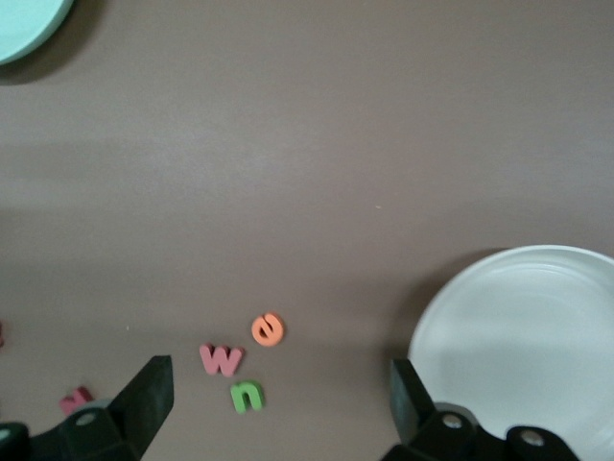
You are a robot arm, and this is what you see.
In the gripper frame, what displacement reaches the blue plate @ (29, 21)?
left 0.225m, then up 0.219m, then forward 0.178m
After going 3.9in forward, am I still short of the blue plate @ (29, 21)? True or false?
true
